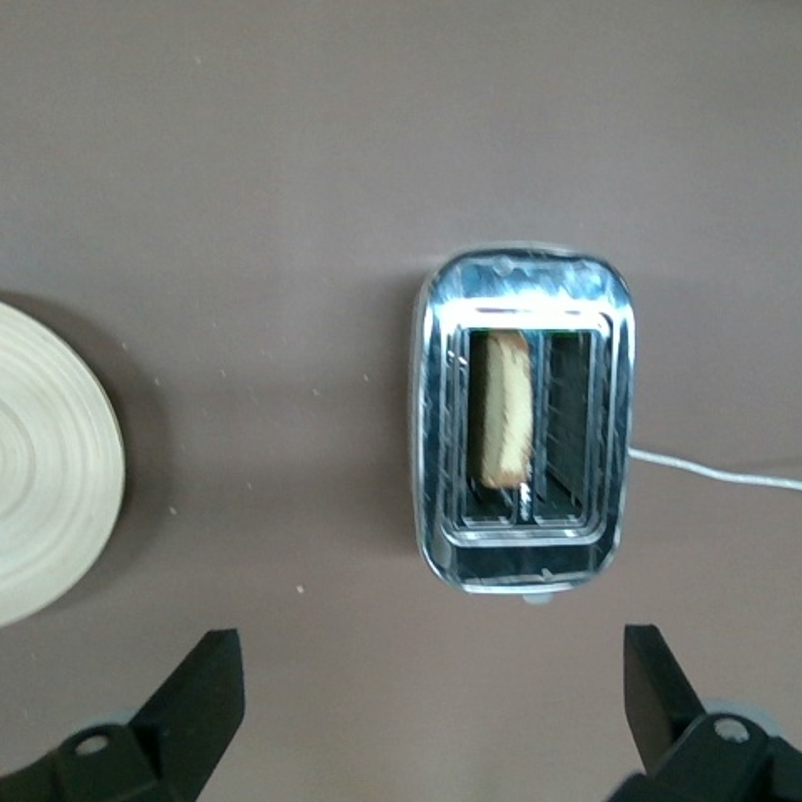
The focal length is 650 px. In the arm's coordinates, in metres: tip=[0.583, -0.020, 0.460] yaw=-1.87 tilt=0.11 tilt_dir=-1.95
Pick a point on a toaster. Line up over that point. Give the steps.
Toaster: at (522, 426)
Where the gripper would land: (409, 438)
Gap right in the picture ≈ 0.070 m
Gap up in the picture ≈ 0.013 m
Picture right, in the arm's axes = (cos(yaw), sin(yaw)) = (cos(-1.87), sin(-1.87)) = (-0.295, -0.956)
Picture up, in the arm's axes = (-sin(yaw), cos(yaw)) = (0.956, -0.295)
Move = gap right × picture right + gap up × picture up = 0.070 × (-0.295, -0.956) + 0.013 × (0.956, -0.295) = (-0.008, -0.071) m
Goal = tip + move = (0.583, -0.020) + (-0.008, -0.071) = (0.575, -0.091) m
Distance to move = √((-0.008)² + (-0.071)²) = 0.071 m
Lined up before moving (within 0.02 m)? 0.071 ≥ 0.02, so no
